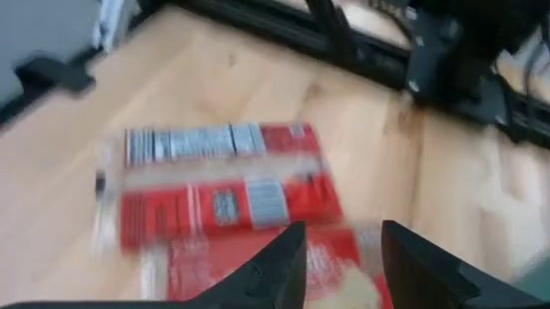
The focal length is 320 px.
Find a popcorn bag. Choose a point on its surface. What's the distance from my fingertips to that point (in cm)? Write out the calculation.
Where the fingertips would meet: pixel (349, 231), depth ≈ 10.9 cm
Popcorn bag: pixel (212, 180), depth ≈ 25.5 cm
Ahead = object depth - fingertip depth = 25.5 - 10.9 = 14.6 cm
Right of the fingertips ≈ -9.4 cm
Down from the fingertips ≈ -1.5 cm
Distance = √(ahead² + right² + down²) = √(14.6² + (-9.4)² + (-1.5)²) = 17.4 cm
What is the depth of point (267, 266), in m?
0.071
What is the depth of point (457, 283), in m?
0.064
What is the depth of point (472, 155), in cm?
36.3
